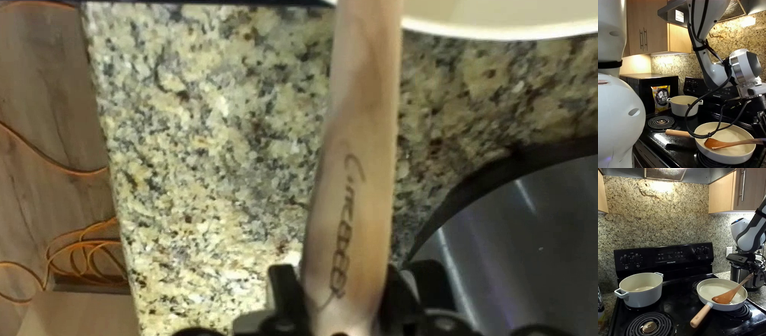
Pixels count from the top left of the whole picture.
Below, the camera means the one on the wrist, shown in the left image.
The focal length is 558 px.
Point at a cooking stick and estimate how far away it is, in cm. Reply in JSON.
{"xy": [354, 197], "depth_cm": 14.6}
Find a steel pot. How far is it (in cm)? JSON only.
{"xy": [575, 243], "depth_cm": 27.2}
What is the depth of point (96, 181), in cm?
150.7
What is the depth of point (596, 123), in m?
0.337
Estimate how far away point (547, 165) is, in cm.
31.2
